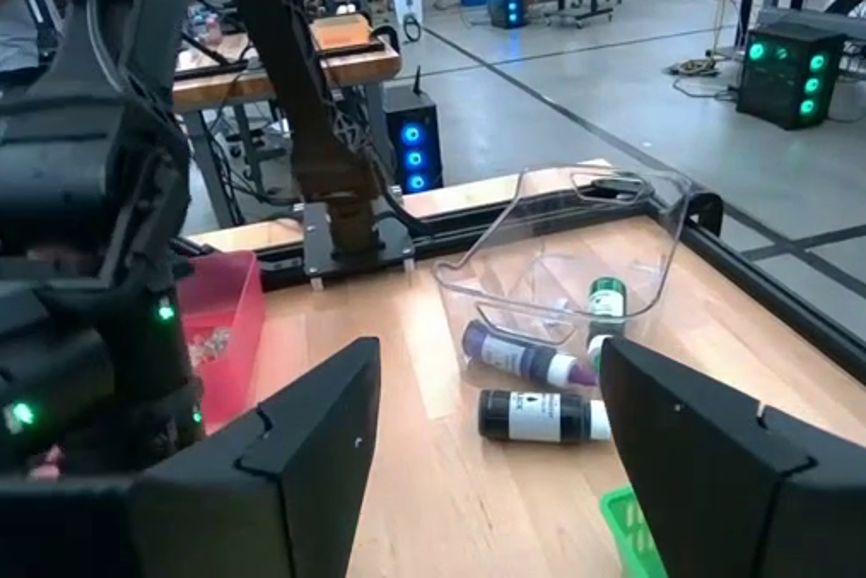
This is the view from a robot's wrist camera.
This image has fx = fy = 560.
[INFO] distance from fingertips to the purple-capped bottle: 33.9 centimetres
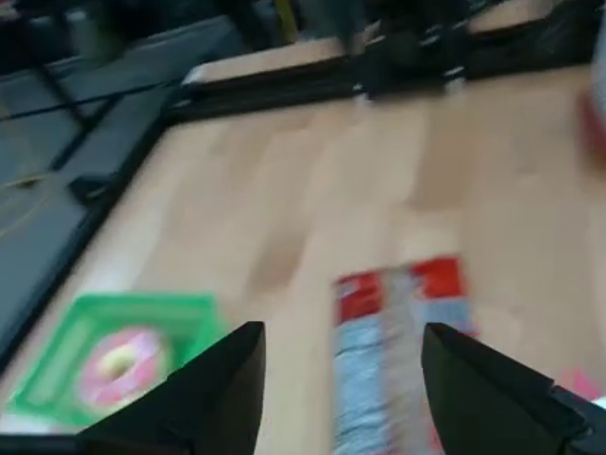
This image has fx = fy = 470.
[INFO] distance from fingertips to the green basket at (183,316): 30.4 centimetres
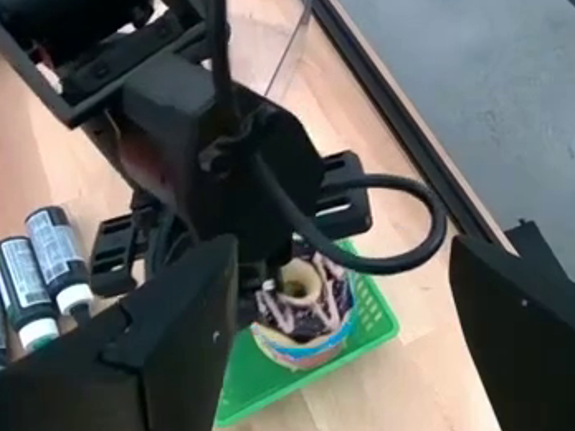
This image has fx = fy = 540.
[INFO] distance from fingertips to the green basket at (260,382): 35.5 centimetres
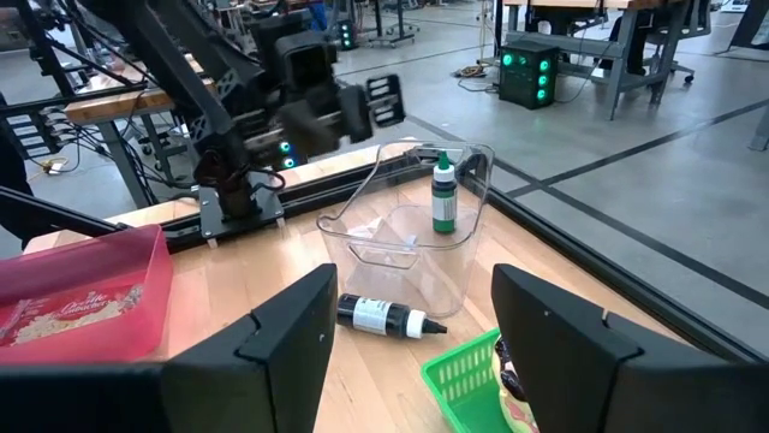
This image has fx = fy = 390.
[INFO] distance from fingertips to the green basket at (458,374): 26.2 centimetres
